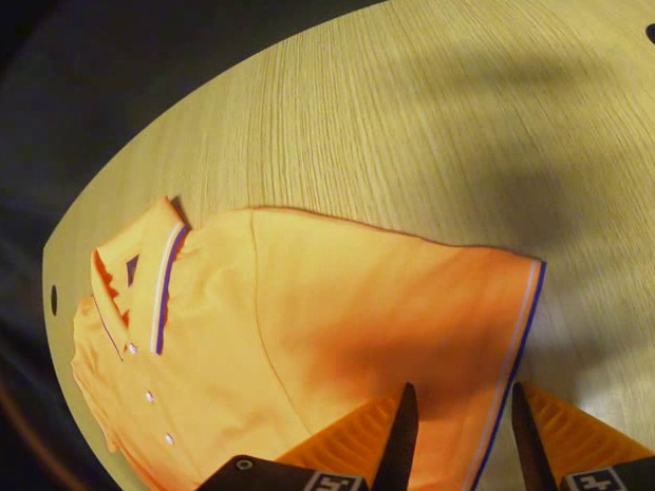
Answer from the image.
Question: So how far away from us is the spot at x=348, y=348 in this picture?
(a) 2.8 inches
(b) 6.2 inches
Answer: b

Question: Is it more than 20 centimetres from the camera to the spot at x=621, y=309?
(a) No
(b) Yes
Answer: a

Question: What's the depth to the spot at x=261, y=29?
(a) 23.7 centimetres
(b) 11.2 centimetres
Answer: a

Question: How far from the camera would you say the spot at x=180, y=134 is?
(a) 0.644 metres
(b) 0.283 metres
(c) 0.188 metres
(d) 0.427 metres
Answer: b

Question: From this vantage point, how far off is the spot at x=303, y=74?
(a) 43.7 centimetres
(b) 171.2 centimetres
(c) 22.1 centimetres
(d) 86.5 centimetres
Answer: c

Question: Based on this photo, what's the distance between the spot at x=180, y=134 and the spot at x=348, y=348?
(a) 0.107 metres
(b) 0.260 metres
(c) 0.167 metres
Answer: b

